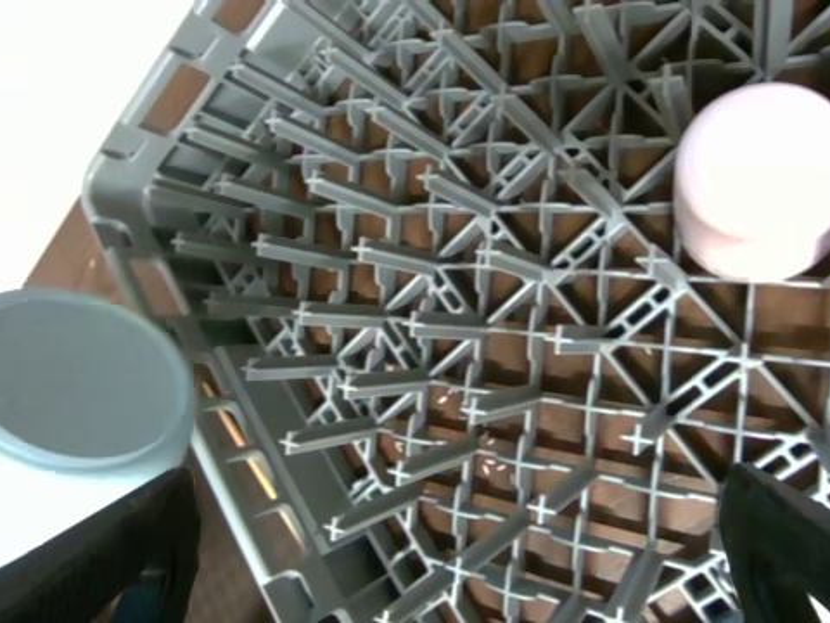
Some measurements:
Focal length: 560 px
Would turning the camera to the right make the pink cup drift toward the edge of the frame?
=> no
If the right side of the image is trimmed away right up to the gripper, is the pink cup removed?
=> yes
